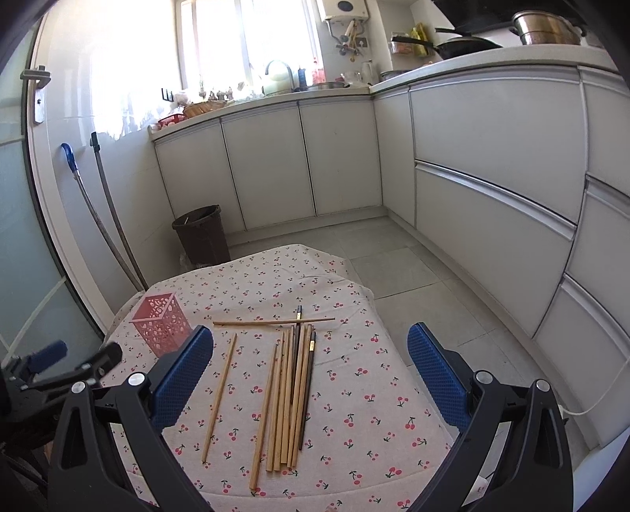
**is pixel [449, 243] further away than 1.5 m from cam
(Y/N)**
N.

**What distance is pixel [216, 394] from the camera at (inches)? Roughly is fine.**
About 12 in.

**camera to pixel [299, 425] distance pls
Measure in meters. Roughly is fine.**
About 0.25 m.

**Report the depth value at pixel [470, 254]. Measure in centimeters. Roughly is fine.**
About 68 cm.

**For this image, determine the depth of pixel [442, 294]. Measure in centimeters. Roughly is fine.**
About 78 cm.

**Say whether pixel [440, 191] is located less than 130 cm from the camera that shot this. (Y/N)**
Y.

